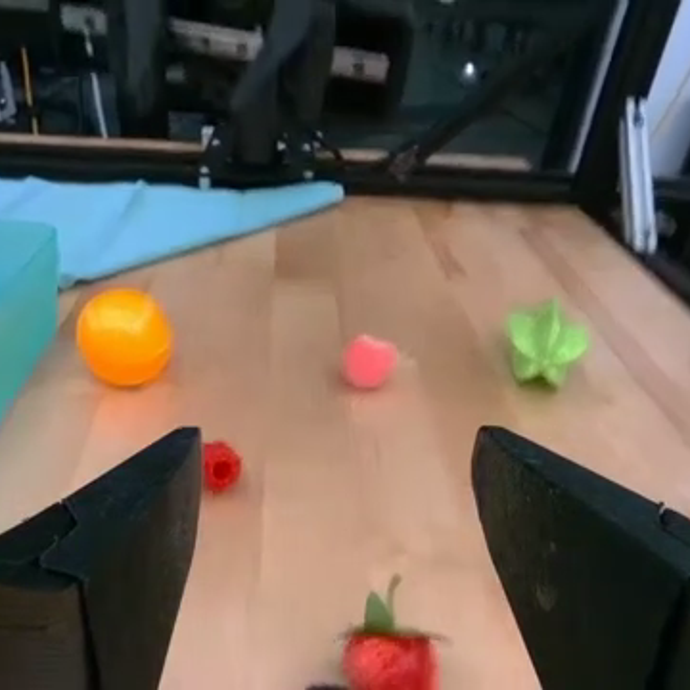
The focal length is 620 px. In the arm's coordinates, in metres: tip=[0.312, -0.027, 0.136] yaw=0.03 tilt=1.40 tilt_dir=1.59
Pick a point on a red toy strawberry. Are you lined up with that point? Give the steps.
Red toy strawberry: at (391, 652)
Going straight down, the gripper lands: below the picture
Gap right in the picture ≈ 0.036 m
Gap up in the picture ≈ 0.044 m
Picture right, in the arm's axes = (cos(yaw), sin(yaw)) = (cos(0.03), sin(0.03)) = (1.000, 0.030)
Picture up, in the arm's axes = (-sin(yaw), cos(yaw)) = (-0.030, 1.000)
Move = gap right × picture right + gap up × picture up = 0.036 × (1.000, 0.030) + 0.044 × (-0.030, 1.000) = (0.035, 0.045) m
Goal = tip + move = (0.312, -0.027) + (0.035, 0.045) = (0.347, 0.018) m
Distance to move = √(0.035² + 0.045²) = 0.057 m
Lined up (within 0.02 m)? 0.057 ≥ 0.02, so no
